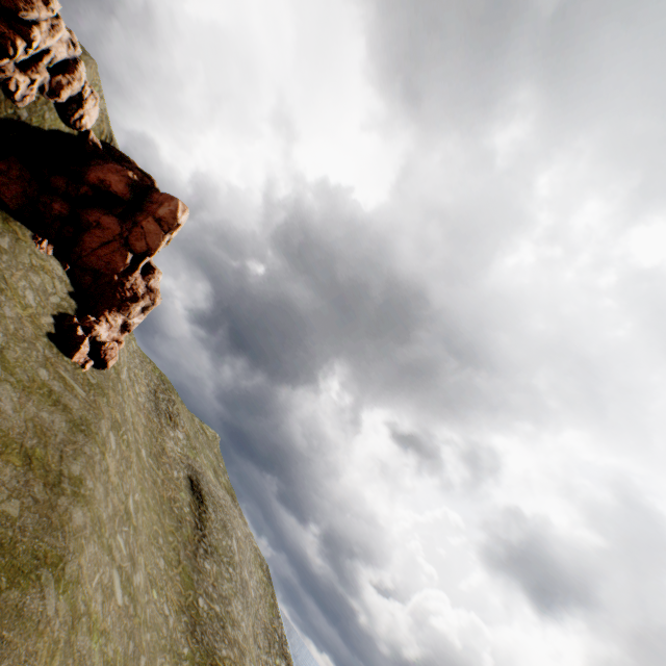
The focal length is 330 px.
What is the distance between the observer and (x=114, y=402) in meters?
19.4

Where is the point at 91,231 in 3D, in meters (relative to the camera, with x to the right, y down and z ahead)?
(-14.30, -6.00, 19.69)

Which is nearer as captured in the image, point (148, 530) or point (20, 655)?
point (20, 655)

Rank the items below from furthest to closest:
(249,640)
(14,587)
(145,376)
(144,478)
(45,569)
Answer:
(145,376) → (249,640) → (144,478) → (45,569) → (14,587)

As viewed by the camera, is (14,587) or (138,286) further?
(138,286)

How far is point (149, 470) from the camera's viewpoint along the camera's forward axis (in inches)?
1113

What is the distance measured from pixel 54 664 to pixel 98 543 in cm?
448

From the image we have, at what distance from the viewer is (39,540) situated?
34.5ft

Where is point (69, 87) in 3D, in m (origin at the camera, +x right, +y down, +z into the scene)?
(-14.41, -13.38, 18.19)

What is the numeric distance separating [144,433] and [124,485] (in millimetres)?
14748

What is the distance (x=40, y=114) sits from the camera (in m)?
17.8

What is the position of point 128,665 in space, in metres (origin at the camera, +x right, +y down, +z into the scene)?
(-8.69, 14.13, 14.16)

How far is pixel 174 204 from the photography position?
2219cm

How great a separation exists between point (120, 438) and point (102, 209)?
45.4ft

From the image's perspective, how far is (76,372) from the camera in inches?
653

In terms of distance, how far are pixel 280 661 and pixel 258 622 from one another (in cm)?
689

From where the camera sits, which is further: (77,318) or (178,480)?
(178,480)

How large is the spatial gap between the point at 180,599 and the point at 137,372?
2401cm

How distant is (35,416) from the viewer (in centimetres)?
1291

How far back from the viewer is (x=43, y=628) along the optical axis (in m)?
9.43

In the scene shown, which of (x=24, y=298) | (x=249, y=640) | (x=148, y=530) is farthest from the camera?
(x=249, y=640)

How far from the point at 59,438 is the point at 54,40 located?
19.1 m

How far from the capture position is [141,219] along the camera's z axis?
21281 millimetres
